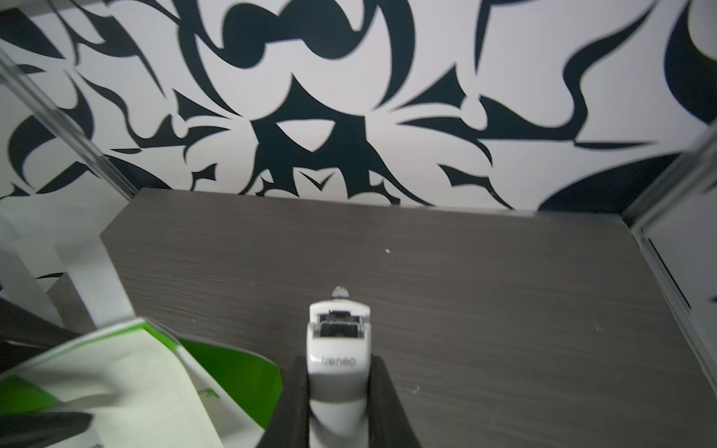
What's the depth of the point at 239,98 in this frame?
465 millimetres.
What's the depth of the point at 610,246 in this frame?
412 millimetres.
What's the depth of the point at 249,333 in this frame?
419 millimetres.
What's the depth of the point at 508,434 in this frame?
296 millimetres.
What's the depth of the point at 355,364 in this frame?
78 millimetres.
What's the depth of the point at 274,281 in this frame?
472 millimetres.
